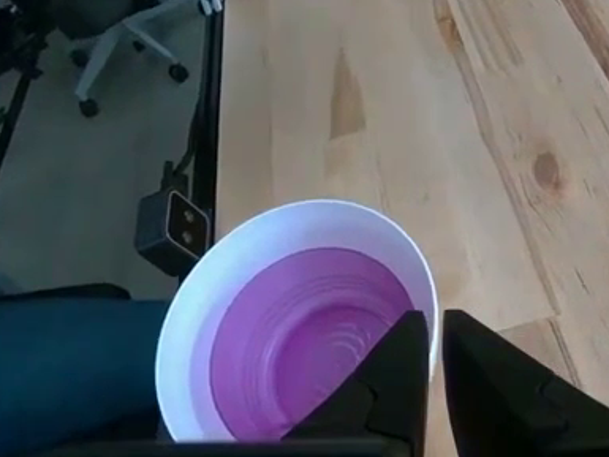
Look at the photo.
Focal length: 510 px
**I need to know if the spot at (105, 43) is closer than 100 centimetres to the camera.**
No

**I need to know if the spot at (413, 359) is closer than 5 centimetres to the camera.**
No

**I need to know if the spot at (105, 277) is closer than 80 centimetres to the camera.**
No

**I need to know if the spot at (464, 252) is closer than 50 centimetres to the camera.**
Yes

